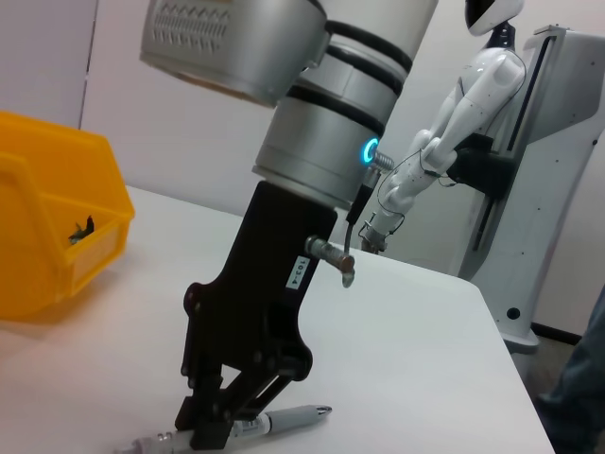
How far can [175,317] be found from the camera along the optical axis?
474 millimetres

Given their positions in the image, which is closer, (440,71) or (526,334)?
(526,334)

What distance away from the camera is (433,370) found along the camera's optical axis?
49.4cm

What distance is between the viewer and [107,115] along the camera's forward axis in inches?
32.52

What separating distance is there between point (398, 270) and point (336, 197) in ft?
1.565

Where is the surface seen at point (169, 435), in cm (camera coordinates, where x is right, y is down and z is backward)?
(-6.9, 11.2, -31.4)

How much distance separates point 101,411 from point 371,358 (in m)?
0.230

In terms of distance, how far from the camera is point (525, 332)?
203.6cm

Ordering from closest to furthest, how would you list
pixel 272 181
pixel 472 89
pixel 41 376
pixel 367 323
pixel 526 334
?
pixel 272 181, pixel 41 376, pixel 367 323, pixel 472 89, pixel 526 334

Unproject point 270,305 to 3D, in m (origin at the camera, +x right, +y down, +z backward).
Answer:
(-0.013, 0.039, -0.295)

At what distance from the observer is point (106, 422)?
13.02 inches

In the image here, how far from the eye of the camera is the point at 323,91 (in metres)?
0.278

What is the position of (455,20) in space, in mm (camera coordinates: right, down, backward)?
(652, -861, -2388)

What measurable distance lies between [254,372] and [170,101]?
59.6 centimetres

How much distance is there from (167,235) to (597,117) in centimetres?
161.3

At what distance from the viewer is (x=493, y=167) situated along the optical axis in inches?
74.38

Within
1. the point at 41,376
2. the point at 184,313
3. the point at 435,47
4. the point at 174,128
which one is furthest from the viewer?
the point at 435,47

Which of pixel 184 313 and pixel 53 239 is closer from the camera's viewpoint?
pixel 53 239

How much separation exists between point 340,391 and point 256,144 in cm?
46.2

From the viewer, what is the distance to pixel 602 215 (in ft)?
8.901

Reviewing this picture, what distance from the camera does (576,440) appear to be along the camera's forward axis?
1.391m

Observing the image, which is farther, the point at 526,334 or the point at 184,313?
the point at 526,334

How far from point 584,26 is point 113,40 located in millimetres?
2339
